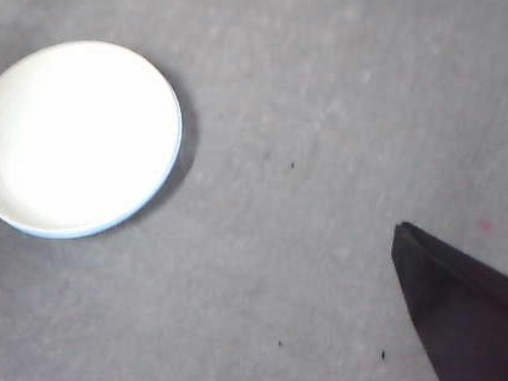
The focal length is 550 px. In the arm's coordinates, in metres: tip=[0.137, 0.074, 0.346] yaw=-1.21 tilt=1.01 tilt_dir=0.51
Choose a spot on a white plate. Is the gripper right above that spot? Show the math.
White plate: at (74, 133)
Where the gripper would land: below the image
Gap right in the image: about -0.186 m
Gap up in the image: about 0.246 m
Image right, in the arm's axes = (cos(yaw), sin(yaw)) = (cos(-1.21), sin(-1.21)) = (0.353, -0.936)
Image up, in the arm's axes = (-sin(yaw), cos(yaw)) = (0.936, 0.353)
Move = gap right * image right + gap up * image up = -0.186 * (0.353, -0.936) + 0.246 * (0.936, 0.353) = (0.165, 0.261) m
Target = tip + move = (0.137, 0.074) + (0.165, 0.261) = (0.302, 0.335) m
Length of the move = sqrt(0.165^2 + 0.261^2) = 0.309 m
Lined up (within 0.02 m)? 0.309 >= 0.02, so no
